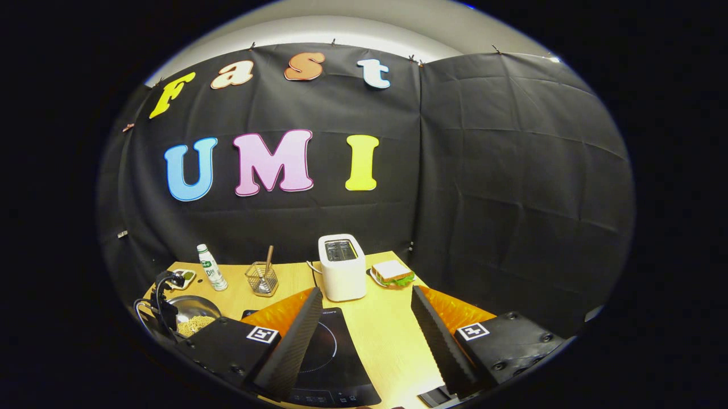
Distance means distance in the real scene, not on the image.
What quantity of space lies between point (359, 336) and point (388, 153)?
0.892 meters

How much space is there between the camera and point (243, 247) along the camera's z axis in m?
0.744

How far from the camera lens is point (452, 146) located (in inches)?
32.25

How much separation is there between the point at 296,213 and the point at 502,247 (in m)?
0.960

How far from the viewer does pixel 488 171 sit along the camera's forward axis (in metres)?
0.673

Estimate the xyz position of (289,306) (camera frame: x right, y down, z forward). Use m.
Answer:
(-0.052, 0.076, 0.103)

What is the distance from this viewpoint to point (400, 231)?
3.463 ft

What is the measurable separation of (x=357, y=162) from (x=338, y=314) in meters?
0.732

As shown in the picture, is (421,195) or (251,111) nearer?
(251,111)

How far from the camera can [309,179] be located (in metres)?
0.791

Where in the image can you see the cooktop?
(324, 352)

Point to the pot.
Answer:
(193, 318)

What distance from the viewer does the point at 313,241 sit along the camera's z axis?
2.855 feet

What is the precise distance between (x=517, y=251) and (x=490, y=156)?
49.4 centimetres

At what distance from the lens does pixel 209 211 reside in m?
0.637

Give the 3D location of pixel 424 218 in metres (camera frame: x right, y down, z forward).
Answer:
(0.349, 0.061, 1.023)

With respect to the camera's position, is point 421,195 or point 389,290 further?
point 421,195

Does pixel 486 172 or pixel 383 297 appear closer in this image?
pixel 383 297

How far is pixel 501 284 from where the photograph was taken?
60.6cm
